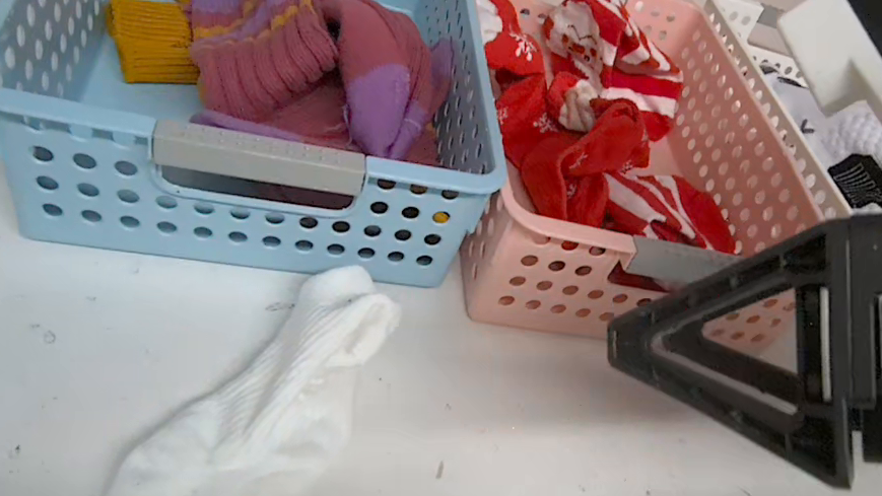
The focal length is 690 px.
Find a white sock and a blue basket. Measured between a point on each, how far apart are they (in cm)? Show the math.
White sock: at (264, 431), depth ≈ 26.6 cm
Blue basket: at (122, 178), depth ≈ 27.9 cm
Offset in the image plane ≈ 11.3 cm
Depth offset = 27.9 − 26.6 = 1.3 cm
Distance = √(offset in the image plane² + depth offset²) = √(11.3² + 1.3²) = 11.4 cm
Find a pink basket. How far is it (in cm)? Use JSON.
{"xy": [541, 263], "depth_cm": 33.3}
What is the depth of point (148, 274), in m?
0.315
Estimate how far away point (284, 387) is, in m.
0.273
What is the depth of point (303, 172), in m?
0.277
